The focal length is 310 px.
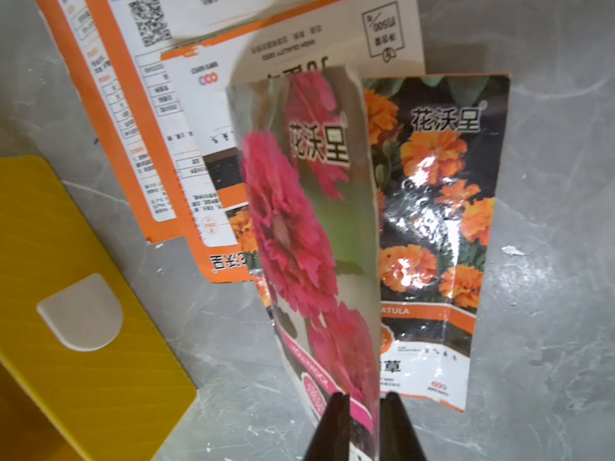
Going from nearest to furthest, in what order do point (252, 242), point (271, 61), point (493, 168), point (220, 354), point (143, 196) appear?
point (493, 168), point (271, 61), point (252, 242), point (143, 196), point (220, 354)

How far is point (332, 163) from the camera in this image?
9.1cm

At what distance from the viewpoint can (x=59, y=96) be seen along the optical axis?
0.204m

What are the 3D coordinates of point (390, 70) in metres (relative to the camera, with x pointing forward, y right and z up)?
(0.129, 0.036, 0.063)

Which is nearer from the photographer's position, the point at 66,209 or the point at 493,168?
the point at 493,168

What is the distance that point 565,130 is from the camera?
0.121m

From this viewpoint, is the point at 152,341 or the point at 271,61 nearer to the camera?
the point at 271,61

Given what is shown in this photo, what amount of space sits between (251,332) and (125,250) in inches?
3.87

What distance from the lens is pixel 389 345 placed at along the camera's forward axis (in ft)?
0.587

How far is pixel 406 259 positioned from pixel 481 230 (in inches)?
1.45

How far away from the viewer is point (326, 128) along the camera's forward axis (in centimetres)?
9.1

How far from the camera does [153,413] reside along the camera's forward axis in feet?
0.736

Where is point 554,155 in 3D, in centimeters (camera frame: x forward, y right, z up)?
(12.5, 11.0, 3.1)

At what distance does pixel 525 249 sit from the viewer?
142 mm

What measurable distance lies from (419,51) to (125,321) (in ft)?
0.763

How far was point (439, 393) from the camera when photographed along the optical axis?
0.186 meters

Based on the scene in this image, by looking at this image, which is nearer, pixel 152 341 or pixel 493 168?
pixel 493 168

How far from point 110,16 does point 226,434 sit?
272mm

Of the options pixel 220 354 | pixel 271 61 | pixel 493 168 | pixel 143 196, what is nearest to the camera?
pixel 493 168

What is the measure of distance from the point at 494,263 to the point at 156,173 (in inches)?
7.58

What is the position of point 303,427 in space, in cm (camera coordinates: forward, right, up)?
(23.9, -0.1, -13.8)

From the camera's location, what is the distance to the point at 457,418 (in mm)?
191

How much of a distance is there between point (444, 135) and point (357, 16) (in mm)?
58
